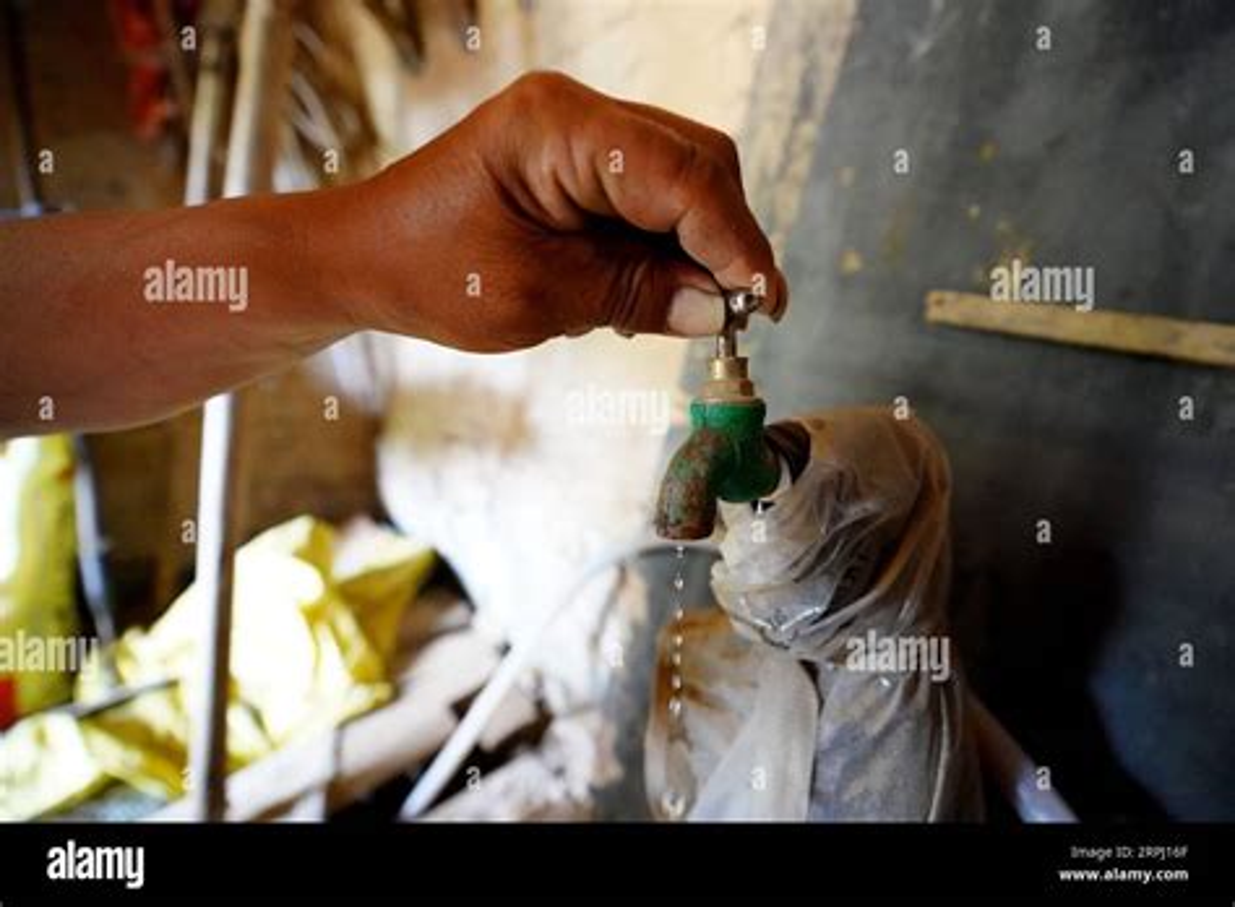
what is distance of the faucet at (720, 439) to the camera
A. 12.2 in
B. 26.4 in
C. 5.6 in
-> A
